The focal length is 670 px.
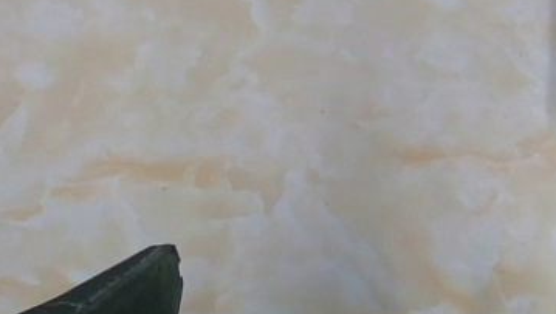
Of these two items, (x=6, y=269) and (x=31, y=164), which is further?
(x=31, y=164)

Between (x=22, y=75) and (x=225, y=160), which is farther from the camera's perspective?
(x=22, y=75)

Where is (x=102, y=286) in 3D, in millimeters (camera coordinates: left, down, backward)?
(30, 23, -121)

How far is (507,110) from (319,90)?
0.249 ft

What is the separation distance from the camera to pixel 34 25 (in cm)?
30.0

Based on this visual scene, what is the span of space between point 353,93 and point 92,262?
11.7 cm

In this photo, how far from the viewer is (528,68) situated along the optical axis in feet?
0.888

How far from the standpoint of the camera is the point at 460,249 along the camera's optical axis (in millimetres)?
230

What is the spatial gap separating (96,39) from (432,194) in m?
0.155

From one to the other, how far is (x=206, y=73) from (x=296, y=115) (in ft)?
0.139

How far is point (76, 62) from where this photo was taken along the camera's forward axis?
28.7 centimetres

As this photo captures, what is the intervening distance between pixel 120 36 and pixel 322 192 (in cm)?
11.4

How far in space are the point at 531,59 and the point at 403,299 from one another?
0.400ft

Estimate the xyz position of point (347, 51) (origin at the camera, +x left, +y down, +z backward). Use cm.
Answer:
(-3.0, -4.4, -28.1)

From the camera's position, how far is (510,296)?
0.721 ft

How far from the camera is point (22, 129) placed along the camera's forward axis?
0.271 meters

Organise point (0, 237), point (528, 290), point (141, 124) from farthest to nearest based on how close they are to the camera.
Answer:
point (141, 124) > point (0, 237) > point (528, 290)

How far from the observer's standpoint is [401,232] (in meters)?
0.235

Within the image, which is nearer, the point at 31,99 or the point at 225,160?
the point at 225,160

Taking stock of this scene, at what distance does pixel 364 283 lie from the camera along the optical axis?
22.6cm

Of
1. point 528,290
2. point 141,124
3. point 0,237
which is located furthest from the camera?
point 141,124

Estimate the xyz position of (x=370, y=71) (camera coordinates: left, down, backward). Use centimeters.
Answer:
(-3.9, -3.5, -27.5)

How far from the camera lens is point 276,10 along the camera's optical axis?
29.7 cm
